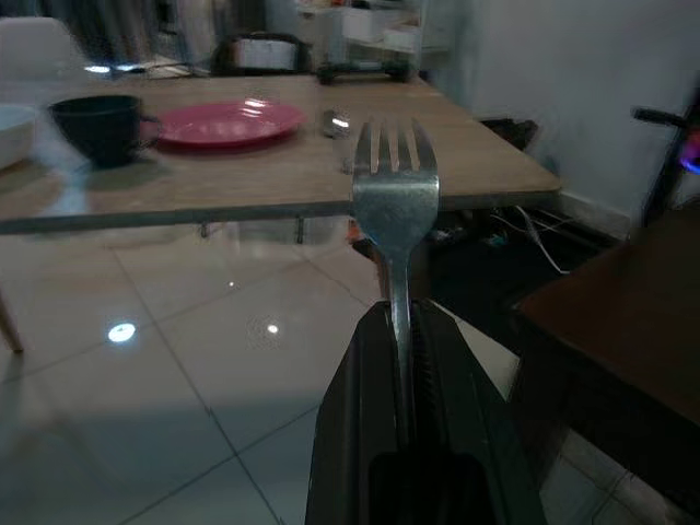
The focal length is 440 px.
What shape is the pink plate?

Round

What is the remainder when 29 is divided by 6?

The remainder is 5.

If I'm looking through this camera, how far away is the fork @ (x=394, y=191)? Report lengths in metres. Tell me briefly.

Approximately 0.116 meters.

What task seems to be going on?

Gripping and moving a utensil

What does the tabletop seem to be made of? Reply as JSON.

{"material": "wood"}

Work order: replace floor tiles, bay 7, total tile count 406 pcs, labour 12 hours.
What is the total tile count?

406 pcs

